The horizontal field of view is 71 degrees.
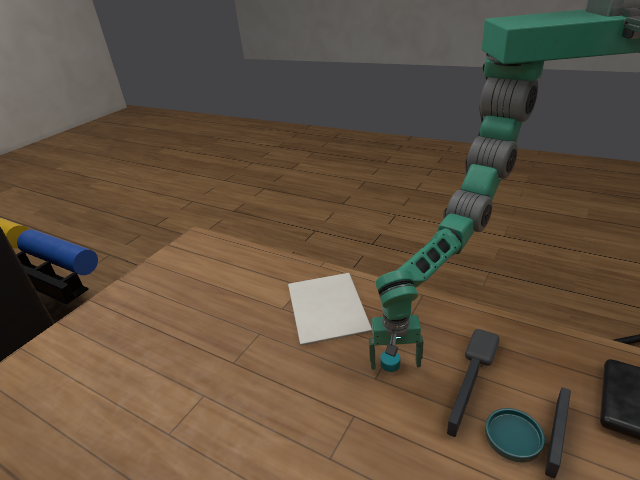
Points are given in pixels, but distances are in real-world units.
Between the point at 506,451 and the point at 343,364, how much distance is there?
1.411 ft

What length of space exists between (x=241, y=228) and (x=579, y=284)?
2214mm

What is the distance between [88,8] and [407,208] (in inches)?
198.99

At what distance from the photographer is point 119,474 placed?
0.99 meters

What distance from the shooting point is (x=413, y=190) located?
3.59m

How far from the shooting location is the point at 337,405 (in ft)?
3.57

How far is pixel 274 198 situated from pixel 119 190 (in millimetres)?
1505

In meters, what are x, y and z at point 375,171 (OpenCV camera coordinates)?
(0.488, -0.603, 3.943)

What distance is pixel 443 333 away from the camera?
1.25m

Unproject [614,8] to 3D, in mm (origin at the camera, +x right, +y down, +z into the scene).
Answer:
(686, -539, 1044)

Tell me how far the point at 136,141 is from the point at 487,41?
15.669 feet

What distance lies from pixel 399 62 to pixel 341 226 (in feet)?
16.34

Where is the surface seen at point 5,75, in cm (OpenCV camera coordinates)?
(-353.9, -185.1, 504.3)

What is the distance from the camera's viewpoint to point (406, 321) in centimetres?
103.7

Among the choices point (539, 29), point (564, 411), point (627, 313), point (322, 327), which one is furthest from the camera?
point (627, 313)

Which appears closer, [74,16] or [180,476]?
[180,476]

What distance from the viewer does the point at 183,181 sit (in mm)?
4116

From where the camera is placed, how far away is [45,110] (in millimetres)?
5492

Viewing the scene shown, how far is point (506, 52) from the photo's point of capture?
1.06 m

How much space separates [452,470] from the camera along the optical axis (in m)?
0.93

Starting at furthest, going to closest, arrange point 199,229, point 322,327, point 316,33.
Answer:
point 316,33 → point 199,229 → point 322,327

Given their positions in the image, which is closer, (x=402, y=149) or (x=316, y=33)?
(x=402, y=149)

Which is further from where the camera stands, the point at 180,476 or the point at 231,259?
the point at 231,259
